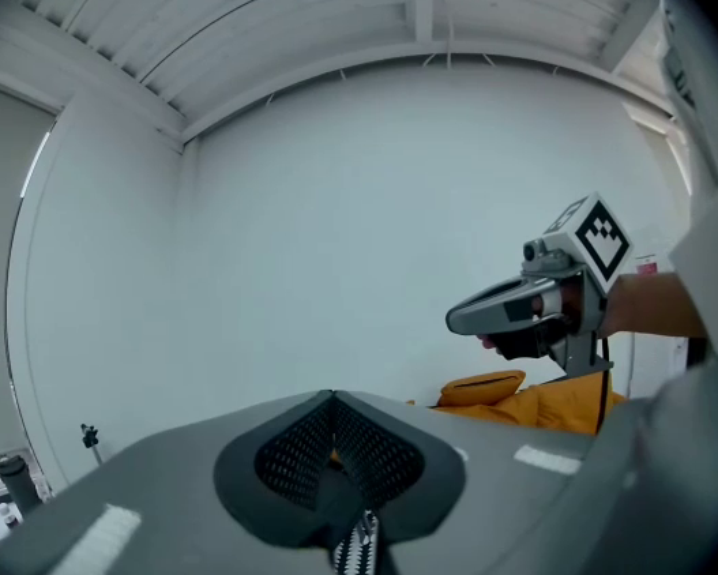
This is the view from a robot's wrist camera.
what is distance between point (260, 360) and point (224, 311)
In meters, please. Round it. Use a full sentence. Measured in 3D, the distance from point (260, 360) to point (224, 311) is 0.40 metres.
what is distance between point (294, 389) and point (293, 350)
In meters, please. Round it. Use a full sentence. Measured in 3D, the distance from point (294, 389) to point (293, 350) is 0.22 metres.
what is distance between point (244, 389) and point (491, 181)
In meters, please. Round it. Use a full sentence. Measured in 3D, the distance from point (244, 389) to point (491, 181) is 1.91 metres.
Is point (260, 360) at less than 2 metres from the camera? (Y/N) Y
